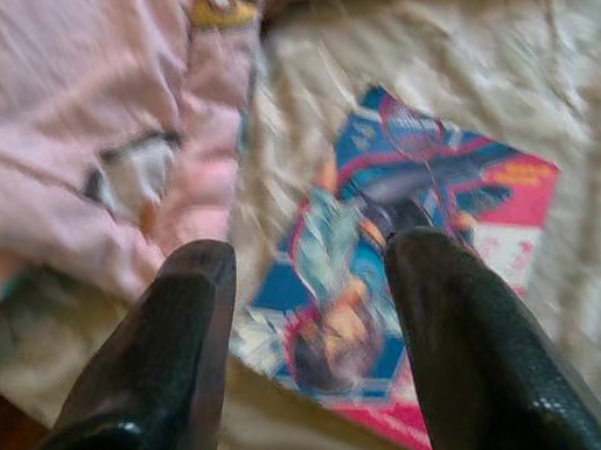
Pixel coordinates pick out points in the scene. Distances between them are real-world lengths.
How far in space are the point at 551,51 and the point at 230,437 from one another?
365 millimetres

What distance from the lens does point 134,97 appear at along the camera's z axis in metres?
0.288

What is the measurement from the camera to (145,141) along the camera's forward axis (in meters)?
0.289

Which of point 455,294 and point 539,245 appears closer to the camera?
point 455,294

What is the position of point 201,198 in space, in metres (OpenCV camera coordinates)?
(-0.062, -0.016, 0.292)

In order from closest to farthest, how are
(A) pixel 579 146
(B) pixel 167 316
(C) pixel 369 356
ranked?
(B) pixel 167 316 < (C) pixel 369 356 < (A) pixel 579 146

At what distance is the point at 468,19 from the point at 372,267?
0.231m

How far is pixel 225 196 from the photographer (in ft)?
0.974

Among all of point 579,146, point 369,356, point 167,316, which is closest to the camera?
point 167,316

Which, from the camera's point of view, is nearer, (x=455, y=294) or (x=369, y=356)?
(x=455, y=294)

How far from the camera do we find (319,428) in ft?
0.865

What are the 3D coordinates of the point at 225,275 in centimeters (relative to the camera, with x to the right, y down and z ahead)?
(-1.4, 1.0, 8.9)

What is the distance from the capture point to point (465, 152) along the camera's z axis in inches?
12.57

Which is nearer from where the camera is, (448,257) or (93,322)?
(448,257)

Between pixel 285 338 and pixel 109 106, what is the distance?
0.175m

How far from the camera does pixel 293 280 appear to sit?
284 mm

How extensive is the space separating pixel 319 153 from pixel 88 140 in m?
0.145

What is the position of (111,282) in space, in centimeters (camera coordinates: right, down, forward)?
(-10.9, 3.3, 26.8)

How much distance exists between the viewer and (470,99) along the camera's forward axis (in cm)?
34.3

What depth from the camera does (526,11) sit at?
379mm

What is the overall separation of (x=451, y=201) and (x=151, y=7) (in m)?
0.231

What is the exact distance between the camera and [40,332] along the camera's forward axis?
28.9 centimetres

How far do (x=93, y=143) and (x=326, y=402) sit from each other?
0.202m
